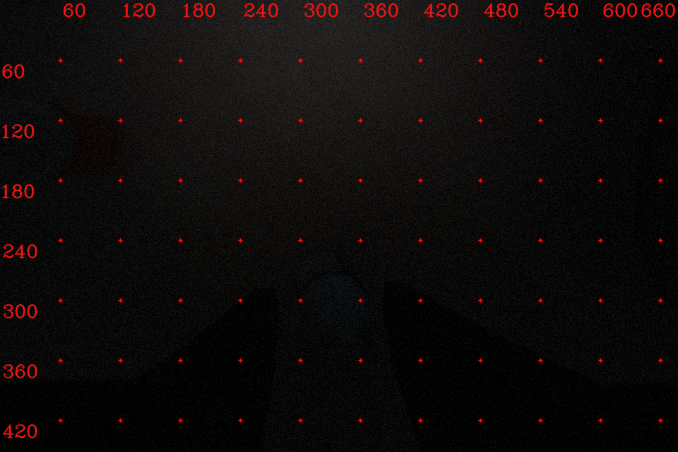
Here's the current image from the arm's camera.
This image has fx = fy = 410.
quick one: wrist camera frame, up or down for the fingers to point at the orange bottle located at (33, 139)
up
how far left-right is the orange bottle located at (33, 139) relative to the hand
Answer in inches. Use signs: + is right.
-2.6
